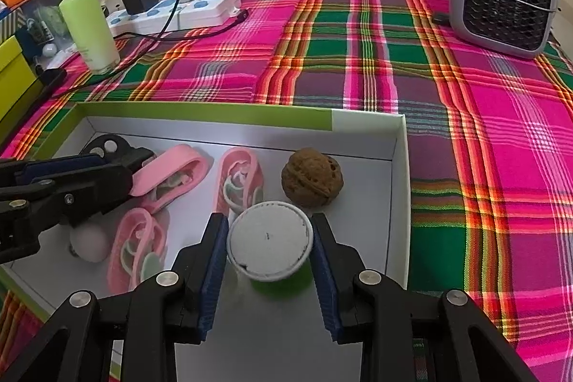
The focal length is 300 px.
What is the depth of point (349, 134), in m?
0.151
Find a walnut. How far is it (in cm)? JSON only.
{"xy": [312, 179], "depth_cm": 13.3}
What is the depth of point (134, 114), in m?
0.196
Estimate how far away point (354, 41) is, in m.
0.262
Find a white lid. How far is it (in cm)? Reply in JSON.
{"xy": [269, 241], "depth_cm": 10.4}
